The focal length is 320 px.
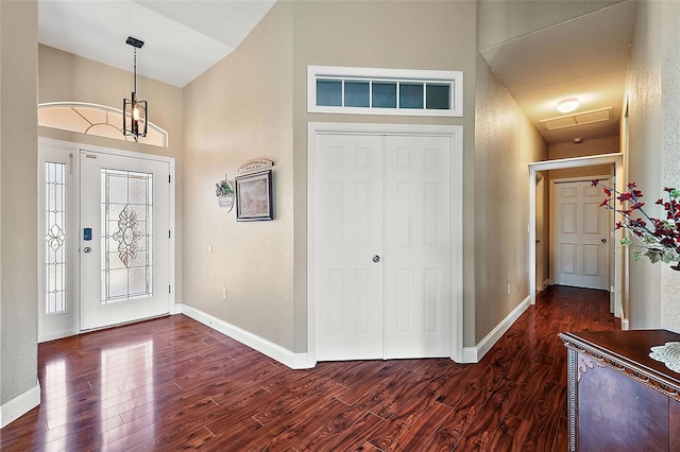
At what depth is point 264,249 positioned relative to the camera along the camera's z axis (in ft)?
10.4

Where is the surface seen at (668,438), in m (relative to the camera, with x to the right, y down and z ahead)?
(1.10, 0.72, 1.08)

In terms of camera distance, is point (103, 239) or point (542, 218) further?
point (542, 218)

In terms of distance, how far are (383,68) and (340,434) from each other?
2.80 meters

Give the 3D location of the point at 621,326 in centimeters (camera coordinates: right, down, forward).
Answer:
(338, 121, 387)

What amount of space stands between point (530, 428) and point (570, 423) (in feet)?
1.98

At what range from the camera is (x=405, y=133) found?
285 centimetres

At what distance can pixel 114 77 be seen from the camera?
3.95 metres

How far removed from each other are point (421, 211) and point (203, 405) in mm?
2274

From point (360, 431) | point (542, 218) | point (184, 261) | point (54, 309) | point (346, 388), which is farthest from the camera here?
point (542, 218)

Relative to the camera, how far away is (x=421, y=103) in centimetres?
288

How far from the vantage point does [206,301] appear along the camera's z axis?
404cm

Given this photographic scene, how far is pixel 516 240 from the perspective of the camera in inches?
168

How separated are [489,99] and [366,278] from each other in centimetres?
217

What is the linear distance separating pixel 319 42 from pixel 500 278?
306 cm

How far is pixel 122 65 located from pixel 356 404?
454cm

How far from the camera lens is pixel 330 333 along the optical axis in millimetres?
2875

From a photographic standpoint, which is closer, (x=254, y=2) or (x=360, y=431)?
(x=360, y=431)

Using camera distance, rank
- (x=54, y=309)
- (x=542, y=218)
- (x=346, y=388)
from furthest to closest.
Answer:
(x=542, y=218) → (x=54, y=309) → (x=346, y=388)

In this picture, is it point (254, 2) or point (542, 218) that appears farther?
point (542, 218)

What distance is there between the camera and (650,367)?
3.80 feet

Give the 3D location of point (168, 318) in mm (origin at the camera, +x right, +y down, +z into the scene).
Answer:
(-2273, 1231, 4266)

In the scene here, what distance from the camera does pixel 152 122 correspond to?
425 cm
